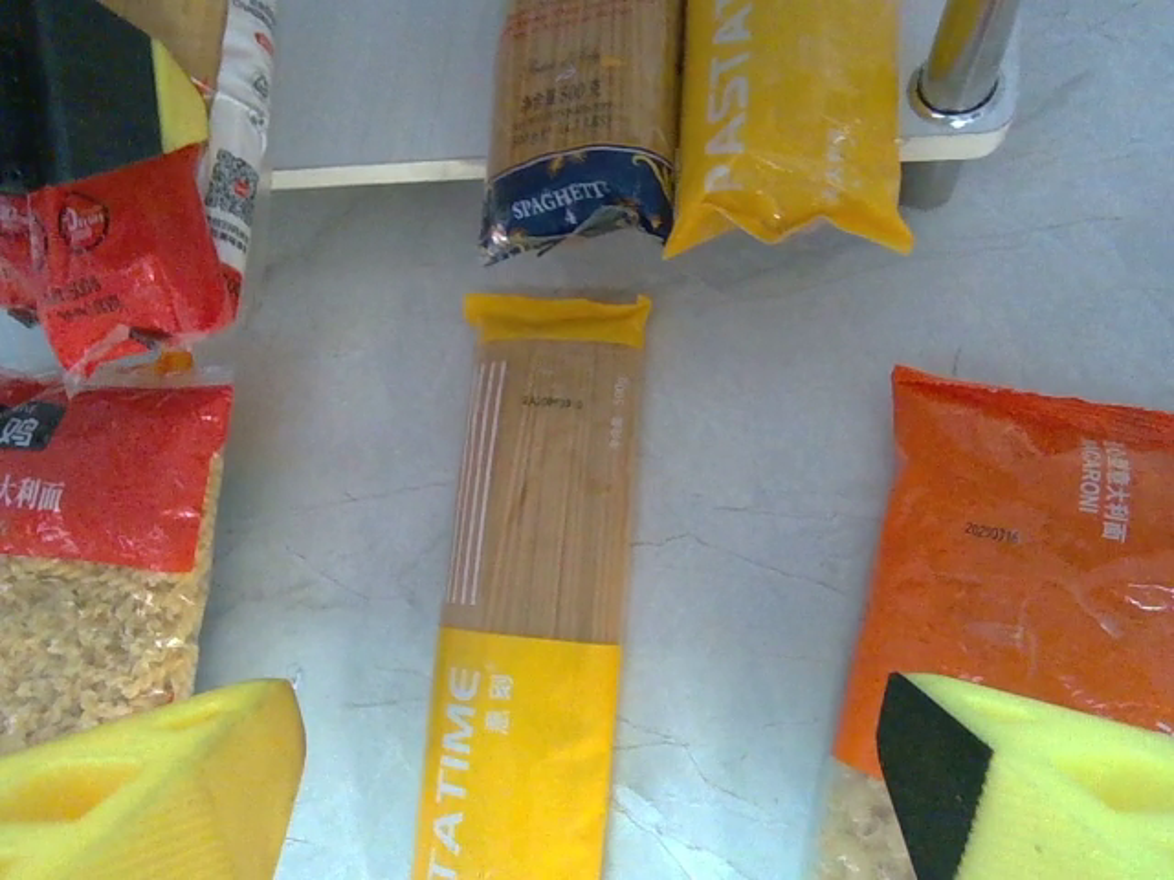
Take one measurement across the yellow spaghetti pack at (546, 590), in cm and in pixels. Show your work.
Real size ≈ 7.6 cm
Endpoints: (449, 582), (626, 598)
Size in pixels = √((626 - 449)² + (598 - 582)²) = 178 px
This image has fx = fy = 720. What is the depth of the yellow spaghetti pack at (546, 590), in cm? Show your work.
Distance = focal length × real size / size in pixels = 720 × 7.6 / 178 = 30.7 cm
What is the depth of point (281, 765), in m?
0.088
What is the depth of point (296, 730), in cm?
9.3
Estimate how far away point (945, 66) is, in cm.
24.0
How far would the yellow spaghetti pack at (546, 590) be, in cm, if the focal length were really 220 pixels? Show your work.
Distance = focal length × real size / size in pixels = 220 × 7.6 / 178 = 9.4 cm
